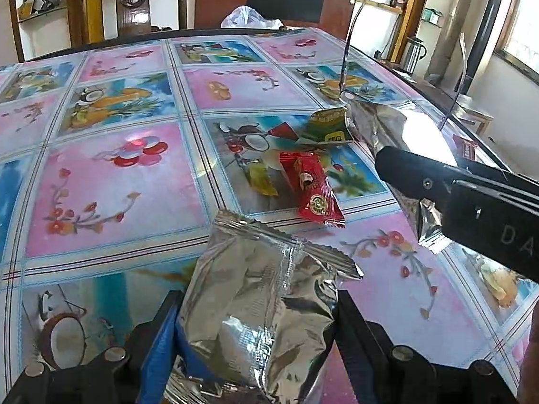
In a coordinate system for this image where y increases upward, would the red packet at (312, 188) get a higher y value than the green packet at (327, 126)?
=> no
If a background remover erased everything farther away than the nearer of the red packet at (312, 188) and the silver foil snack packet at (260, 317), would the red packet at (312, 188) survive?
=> no
